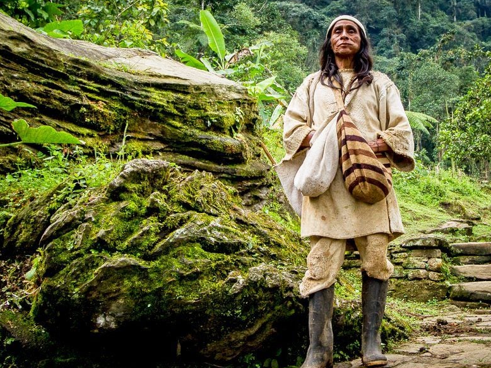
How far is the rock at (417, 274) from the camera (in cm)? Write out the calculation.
Edges: (407, 274), (428, 273)
True size ≈ 27.7 cm
Size in the image = √((428 − 407)² + (274 − 273)²) = 21 px
Focal length ≈ 470 px
Depth = focal length × true size ÷ size in the image = 470 × 27.7 ÷ 21 = 620.0 cm
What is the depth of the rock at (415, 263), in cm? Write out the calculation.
Edges: (402, 264), (427, 264)
True size ≈ 34.1 cm
Size in the image = 427 − 402 = 25 px
Depth = focal length × true size ÷ size in the image = 470 × 34.1 ÷ 25 = 641.1 cm
